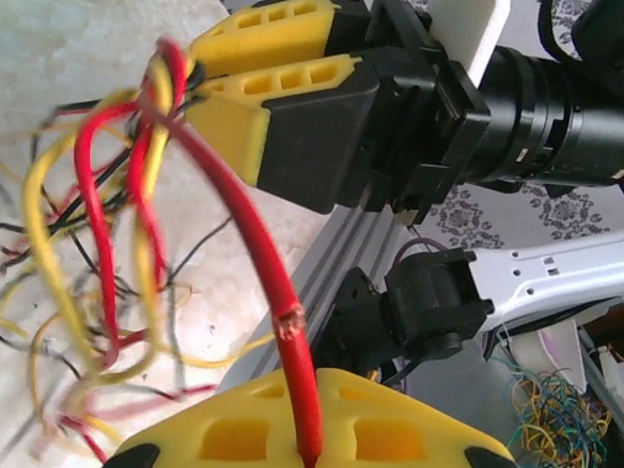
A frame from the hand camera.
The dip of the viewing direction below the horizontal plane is 33 deg.
